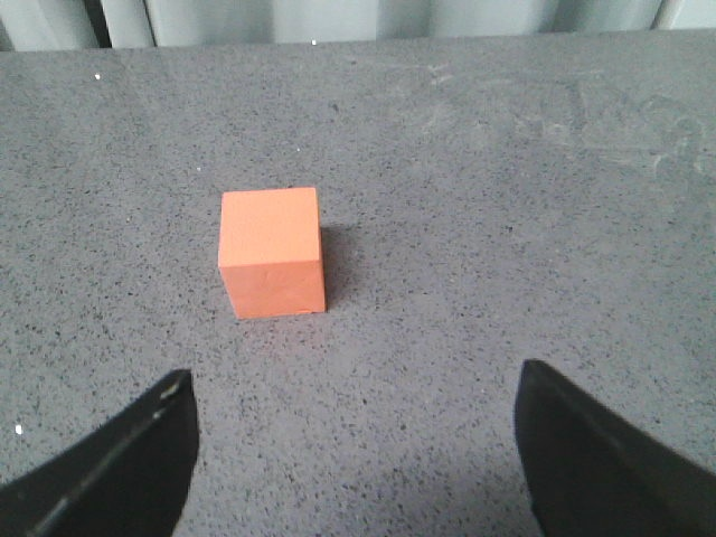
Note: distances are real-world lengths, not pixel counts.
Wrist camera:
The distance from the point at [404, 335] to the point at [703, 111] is 360 mm.
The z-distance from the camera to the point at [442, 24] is 582 mm.
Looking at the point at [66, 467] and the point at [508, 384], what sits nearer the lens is the point at [66, 467].
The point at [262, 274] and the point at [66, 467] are 249 mm apart.
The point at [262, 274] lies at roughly 325 mm from the camera.
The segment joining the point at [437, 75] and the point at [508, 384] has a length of 323 mm.
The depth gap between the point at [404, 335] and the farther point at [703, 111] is 139 mm.
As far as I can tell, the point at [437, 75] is 536 mm from the camera.
